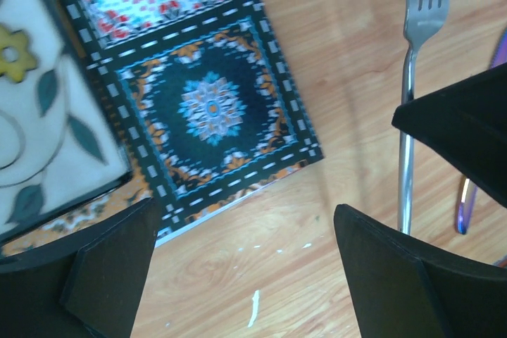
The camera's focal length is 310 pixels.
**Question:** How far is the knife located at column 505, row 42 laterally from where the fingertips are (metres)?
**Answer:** 0.253 metres to the right

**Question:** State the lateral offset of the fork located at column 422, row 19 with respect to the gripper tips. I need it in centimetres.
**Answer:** 8.8 centimetres to the right

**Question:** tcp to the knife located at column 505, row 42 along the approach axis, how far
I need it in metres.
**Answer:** approx. 0.212 metres

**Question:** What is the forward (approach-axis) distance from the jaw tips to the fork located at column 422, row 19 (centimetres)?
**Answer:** approx. 7.6 centimetres

